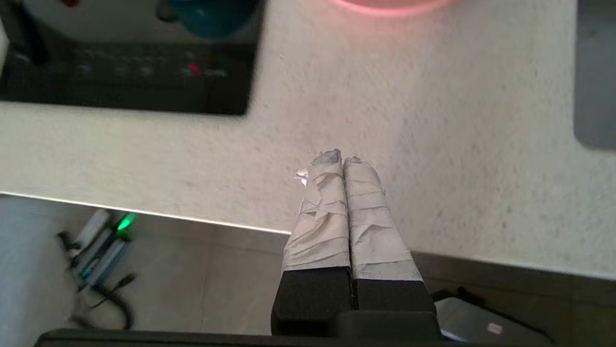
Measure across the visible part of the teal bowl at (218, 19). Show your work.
Actual size ≈ 7.7 cm
Edge pixels: (177, 19), (250, 19)
Size in pixels = 250 - 177 = 73 px
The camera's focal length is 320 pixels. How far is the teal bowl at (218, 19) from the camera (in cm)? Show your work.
Distance from the camera = focal length * actual size / size in pixels = 320 * 7.7 / 73 = 33.8 cm
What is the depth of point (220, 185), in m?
0.290
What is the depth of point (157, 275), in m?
1.179
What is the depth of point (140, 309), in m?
1.165
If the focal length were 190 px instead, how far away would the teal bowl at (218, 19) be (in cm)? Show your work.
Distance from the camera = focal length * actual size / size in pixels = 190 * 7.7 / 73 = 20.0 cm
